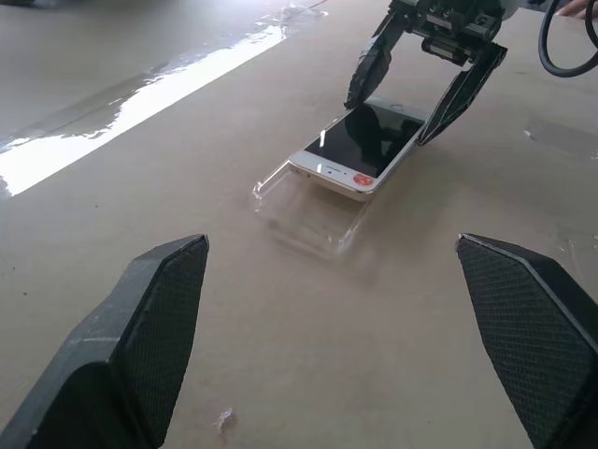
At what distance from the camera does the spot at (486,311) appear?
8.7cm
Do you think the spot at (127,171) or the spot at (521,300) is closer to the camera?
the spot at (521,300)
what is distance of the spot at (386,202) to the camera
22.2cm
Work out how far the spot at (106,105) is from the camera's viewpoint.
26.9cm
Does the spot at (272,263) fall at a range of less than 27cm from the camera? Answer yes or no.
yes
